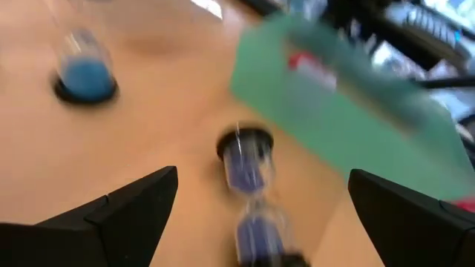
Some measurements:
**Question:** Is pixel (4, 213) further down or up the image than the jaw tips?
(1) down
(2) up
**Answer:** 1

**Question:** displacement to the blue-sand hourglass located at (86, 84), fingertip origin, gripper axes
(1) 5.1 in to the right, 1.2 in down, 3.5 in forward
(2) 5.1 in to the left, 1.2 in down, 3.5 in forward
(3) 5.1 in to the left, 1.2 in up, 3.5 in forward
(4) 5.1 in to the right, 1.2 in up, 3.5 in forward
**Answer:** 3

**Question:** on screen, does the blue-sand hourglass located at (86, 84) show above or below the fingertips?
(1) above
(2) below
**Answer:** 1

